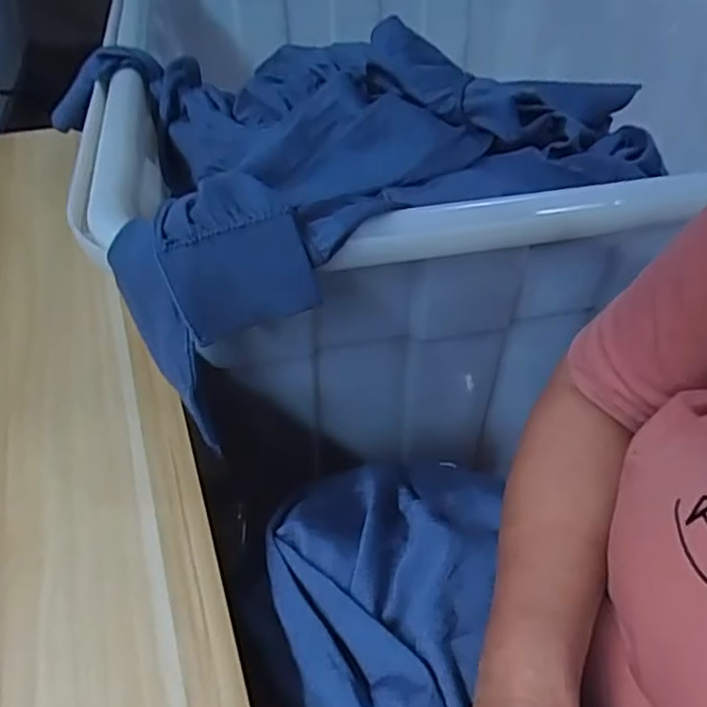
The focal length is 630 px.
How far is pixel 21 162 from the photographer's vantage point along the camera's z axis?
2.192ft

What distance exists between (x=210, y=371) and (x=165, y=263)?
15.5 centimetres

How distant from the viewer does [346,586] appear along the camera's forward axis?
382 mm

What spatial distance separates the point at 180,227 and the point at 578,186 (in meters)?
0.282

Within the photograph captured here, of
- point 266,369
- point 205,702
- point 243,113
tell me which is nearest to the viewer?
point 205,702

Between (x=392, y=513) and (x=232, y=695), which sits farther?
(x=392, y=513)

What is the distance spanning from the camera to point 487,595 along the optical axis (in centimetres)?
37.0

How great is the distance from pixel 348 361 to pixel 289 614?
0.240 metres

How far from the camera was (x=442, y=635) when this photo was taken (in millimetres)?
351

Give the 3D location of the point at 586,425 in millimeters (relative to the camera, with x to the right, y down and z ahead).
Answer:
(120, 37, 325)

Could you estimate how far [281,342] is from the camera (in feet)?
1.712

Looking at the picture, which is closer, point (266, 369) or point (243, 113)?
point (266, 369)

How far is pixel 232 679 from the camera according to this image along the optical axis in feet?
1.034

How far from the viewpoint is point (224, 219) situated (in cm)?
39.1

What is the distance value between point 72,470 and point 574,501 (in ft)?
0.979

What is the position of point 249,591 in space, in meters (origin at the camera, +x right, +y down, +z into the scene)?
(-0.067, 0.154, 0.407)

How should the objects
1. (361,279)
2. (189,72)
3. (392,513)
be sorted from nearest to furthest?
1. (392,513)
2. (361,279)
3. (189,72)

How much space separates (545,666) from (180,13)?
3.758ft

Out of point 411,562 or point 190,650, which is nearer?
point 190,650

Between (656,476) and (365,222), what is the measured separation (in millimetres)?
240

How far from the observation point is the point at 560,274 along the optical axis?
523 millimetres

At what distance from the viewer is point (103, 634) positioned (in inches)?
12.82

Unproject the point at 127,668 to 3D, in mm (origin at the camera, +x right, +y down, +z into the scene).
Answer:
(-112, 157, 314)
